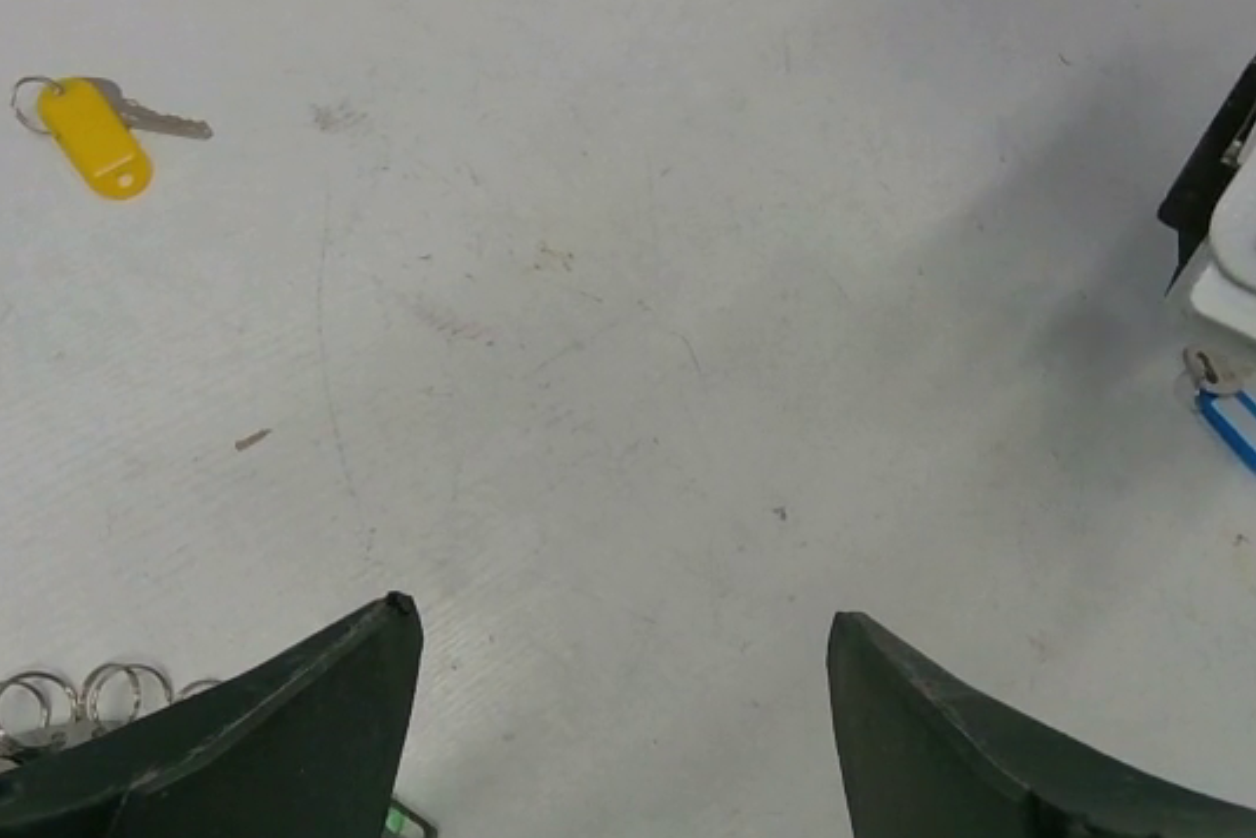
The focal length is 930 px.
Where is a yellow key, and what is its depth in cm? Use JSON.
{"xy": [76, 111], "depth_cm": 32.5}
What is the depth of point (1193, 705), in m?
0.34
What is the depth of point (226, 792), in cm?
8.5
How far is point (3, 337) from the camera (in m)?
0.31
